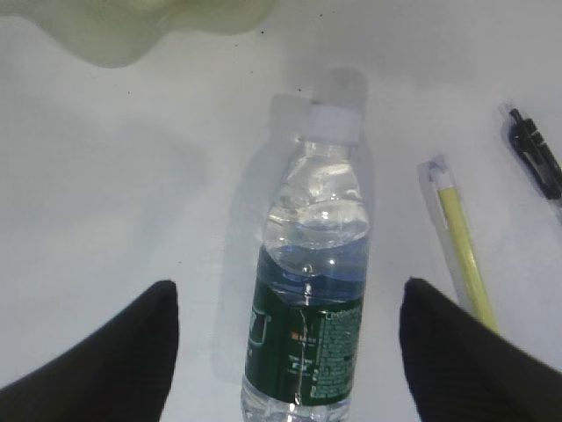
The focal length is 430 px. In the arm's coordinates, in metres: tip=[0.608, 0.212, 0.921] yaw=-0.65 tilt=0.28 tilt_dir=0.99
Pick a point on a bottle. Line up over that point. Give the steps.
Bottle: pixel (305, 320)
Spot straight below the gripper: (290, 243)
Error right in the image ≈ 0.007 m
Error up in the image ≈ -0.036 m
Image right, in the arm's axes = (cos(yaw), sin(yaw)) = (cos(-0.65), sin(-0.65)) = (0.796, -0.605)
Image up, in the arm's axes = (-sin(yaw), cos(yaw)) = (0.605, 0.796)
Move = error right * image right + error up * image up = 0.007 * (0.796, -0.605) + (-0.036) * (0.605, 0.796) = (-0.016, -0.033) m
Goal = tip + move = (0.608, 0.212) + (-0.016, -0.033) = (0.592, 0.179) m
Length of the move = sqrt((-0.016)^2 + (-0.033)^2) = 0.037 m
Lined up to begin with (within 0.02 m)? 0.037 >= 0.02, so no
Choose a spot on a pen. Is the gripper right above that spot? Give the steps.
Pen: pixel (440, 171)
Spot straight below the gripper: (290, 243)
Error right in the image ≈ 0.089 m
Error up in the image ≈ 0.035 m
Image right, in the arm's axes = (cos(yaw), sin(yaw)) = (cos(-0.65), sin(-0.65)) = (0.796, -0.605)
Image up, in the arm's axes = (-sin(yaw), cos(yaw)) = (0.605, 0.796)
Move = error right * image right + error up * image up = 0.089 * (0.796, -0.605) + 0.035 * (0.605, 0.796) = (0.092, -0.026) m
Goal = tip + move = (0.608, 0.212) + (0.092, -0.026) = (0.700, 0.186) m
Length of the move = sqrt(0.092^2 + (-0.026)^2) = 0.096 m
Lined up (within 0.02 m)? 0.096 >= 0.02, so no
